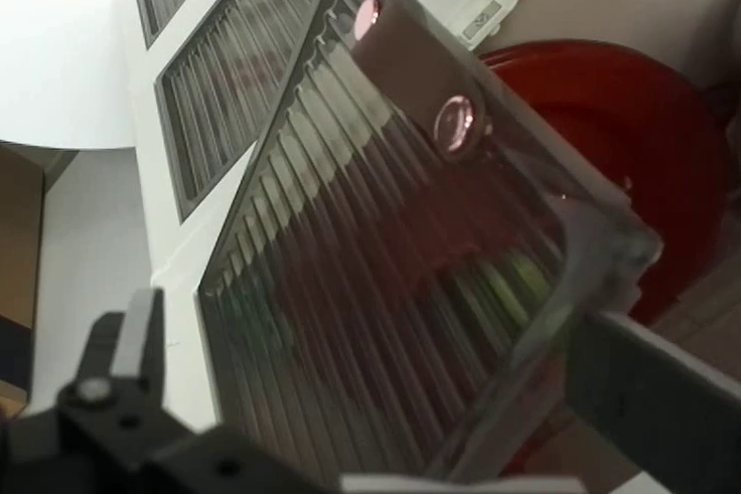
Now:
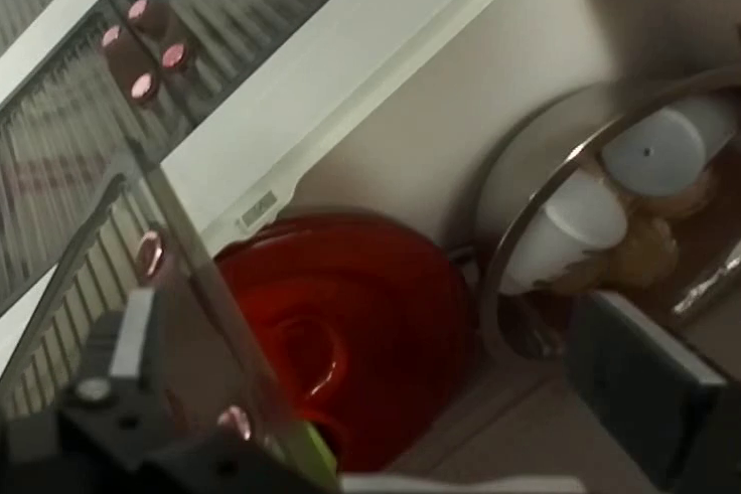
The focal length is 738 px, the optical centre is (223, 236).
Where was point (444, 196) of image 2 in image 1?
[690, 19]
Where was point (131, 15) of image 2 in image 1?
out of view
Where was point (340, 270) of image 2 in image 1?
[570, 98]
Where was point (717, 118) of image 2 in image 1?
out of view
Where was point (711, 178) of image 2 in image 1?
out of view
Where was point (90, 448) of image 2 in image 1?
on the gripper
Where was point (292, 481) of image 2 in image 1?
on the gripper
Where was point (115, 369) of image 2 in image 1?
on the gripper
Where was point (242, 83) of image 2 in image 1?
out of view
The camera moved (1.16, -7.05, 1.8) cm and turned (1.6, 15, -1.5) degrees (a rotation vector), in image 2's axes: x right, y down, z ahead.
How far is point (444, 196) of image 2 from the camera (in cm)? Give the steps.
Same point in image 1: (690, 19)
Lens distortion: small
Without the rotation = (690, 19) rotated by (-1.6, -15, 1.5) degrees = (455, 73)
Parallax in y = 73 - 196 = -123 px
Pixels from centre = 73 - 236 = -163 px
Depth = (focal length * move down - pixels from centre * move ahead) / parallax = (738 * (-7.05) - (-163) * 1.8) / (-123) = (-5202.9 - (-293.4)) / (-123) = -4909.5 / (-123) = 39.9 cm
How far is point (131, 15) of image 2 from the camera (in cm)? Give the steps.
Same point in image 1: out of view, so can't triangulate
Depth by eye ≈ 46.9 cm
